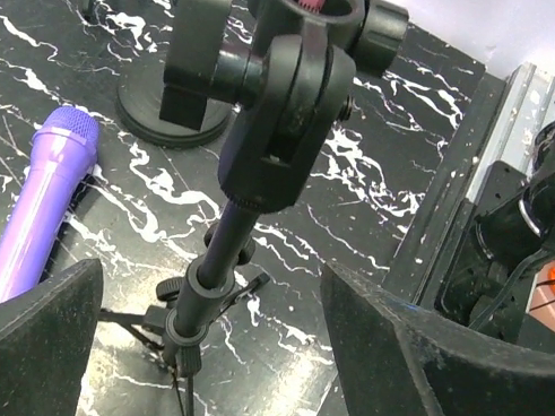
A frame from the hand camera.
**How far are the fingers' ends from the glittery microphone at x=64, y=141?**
Distance from the fingertips to the glittery microphone at x=64, y=141: 221 mm.

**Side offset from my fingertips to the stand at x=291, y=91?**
The side-to-side move that centers the gripper on the stand at x=291, y=91 is 15 mm to the right.

